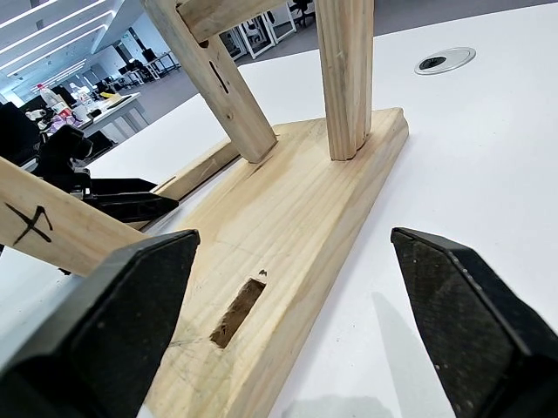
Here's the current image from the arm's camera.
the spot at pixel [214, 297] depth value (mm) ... 145
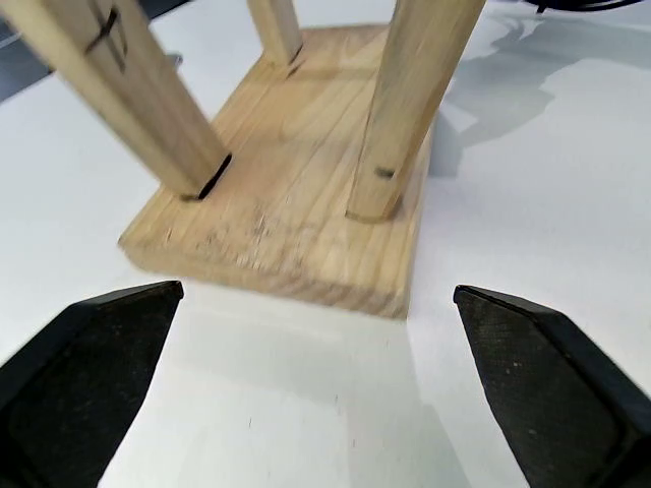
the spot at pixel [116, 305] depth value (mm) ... 70
